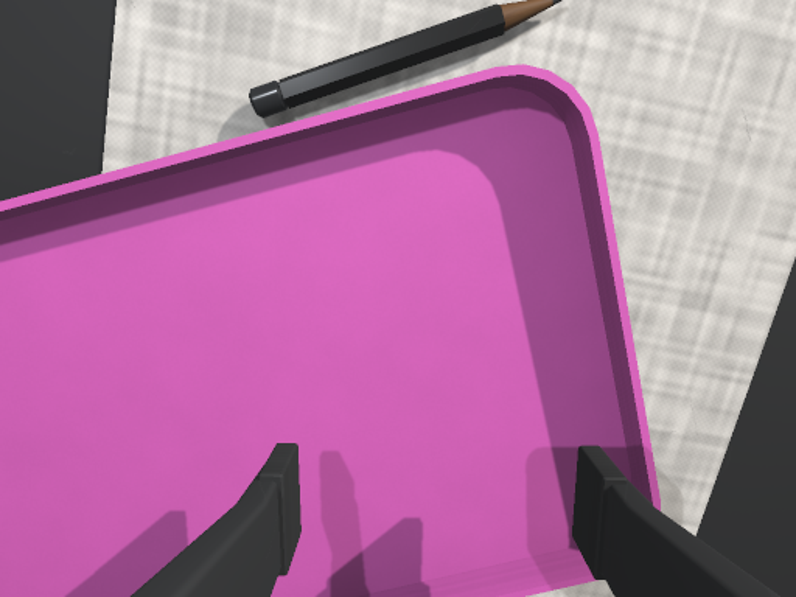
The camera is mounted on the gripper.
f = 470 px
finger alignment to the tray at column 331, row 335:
left 3 cm, up 3 cm
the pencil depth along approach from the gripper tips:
2 cm
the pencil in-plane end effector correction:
left 1 cm, up 11 cm
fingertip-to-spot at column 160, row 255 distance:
10 cm
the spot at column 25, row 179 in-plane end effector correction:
left 12 cm, up 8 cm
